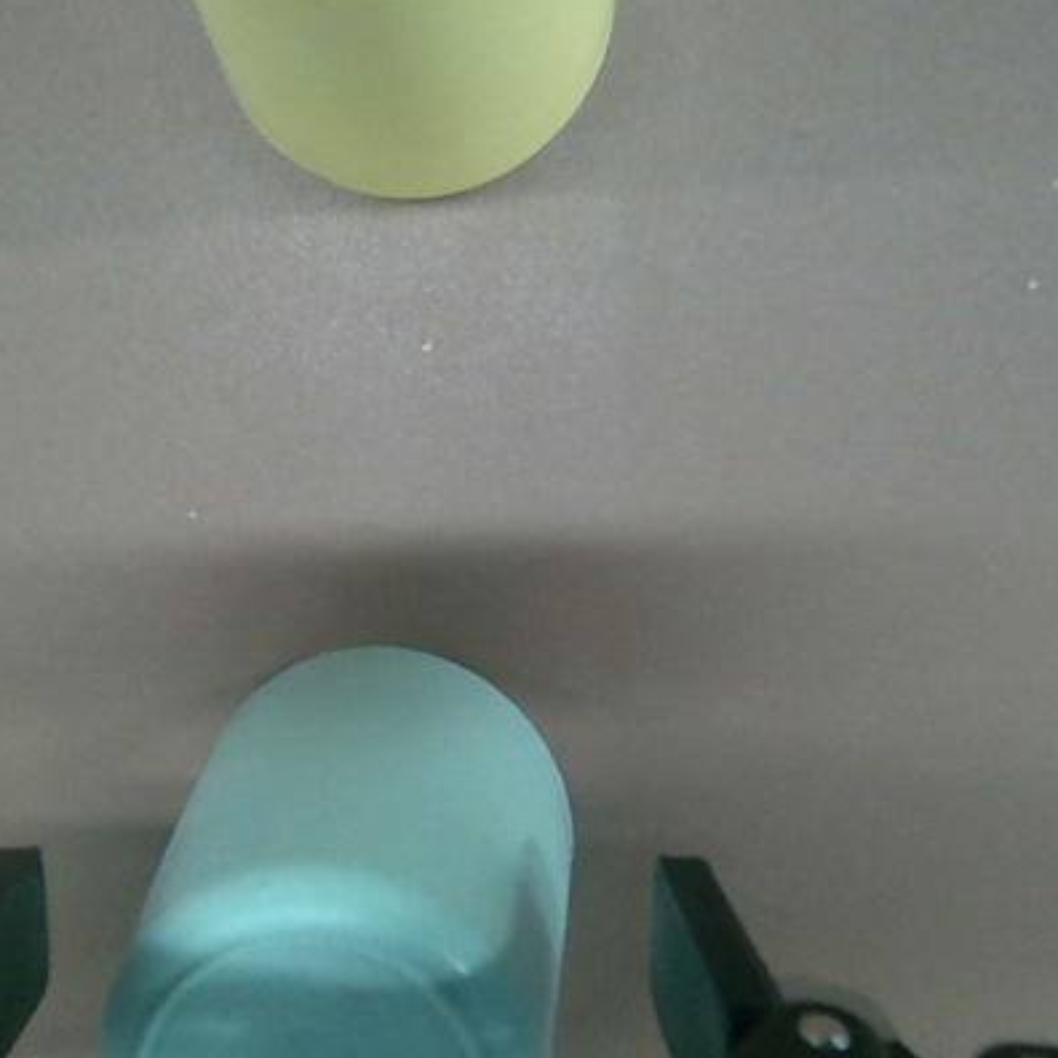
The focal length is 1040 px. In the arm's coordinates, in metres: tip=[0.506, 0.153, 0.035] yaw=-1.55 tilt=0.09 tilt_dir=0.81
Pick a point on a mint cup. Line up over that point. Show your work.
Mint cup: pixel (348, 907)
Where the gripper would land: (360, 882)
Gap right in the picture ≈ 0.004 m
Gap up in the picture ≈ 0.014 m, after correcting for the viewing angle (in raw pixels, the point is below the landing spot)
Picture right, in the arm's axes = (cos(yaw), sin(yaw)) = (cos(-1.55), sin(-1.55)) = (0.021, -1.000)
Picture up, in the arm's axes = (-sin(yaw), cos(yaw)) = (1.000, 0.021)
Move = gap right × picture right + gap up × picture up = 0.004 × (0.021, -1.000) + 0.014 × (1.000, 0.021) = (0.014, -0.004) m
Goal = tip + move = (0.506, 0.153) + (0.014, -0.004) = (0.520, 0.149) m
Distance to move = √(0.014² + (-0.004)²) = 0.015 m
Lined up before moving (within 0.02 m)? 0.015 < 0.02, so yes
